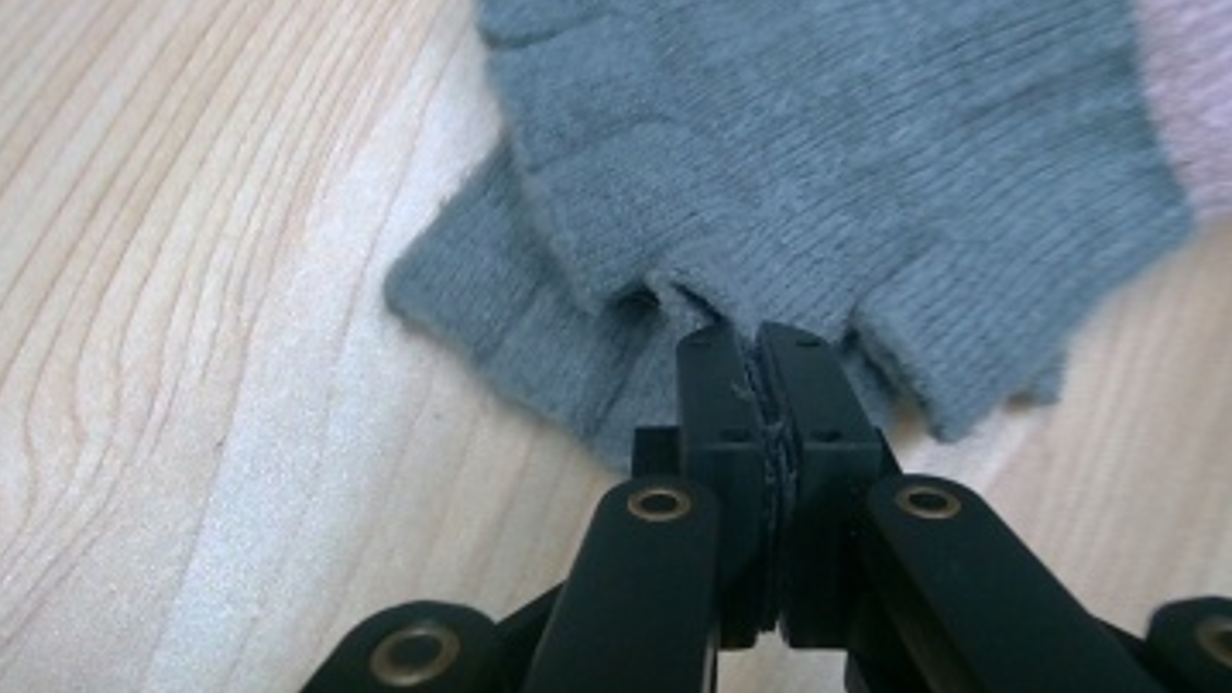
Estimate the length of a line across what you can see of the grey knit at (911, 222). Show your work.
Actual size ≈ 14.0 cm
Endpoints: (434, 222), (1189, 222)
Size in pixels = 1189 − 434 = 755 px
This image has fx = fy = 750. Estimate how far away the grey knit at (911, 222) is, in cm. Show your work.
Distance from the camera = focal length × actual size ÷ size in pixels = 750 × 14.0 ÷ 755 = 13.9 cm
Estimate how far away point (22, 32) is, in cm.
13.6
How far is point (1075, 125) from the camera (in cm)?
14.1
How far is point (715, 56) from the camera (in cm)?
14.0
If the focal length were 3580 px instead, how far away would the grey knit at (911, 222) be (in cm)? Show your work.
Distance from the camera = focal length × actual size ÷ size in pixels = 3580 × 14.0 ÷ 755 = 66.4 cm
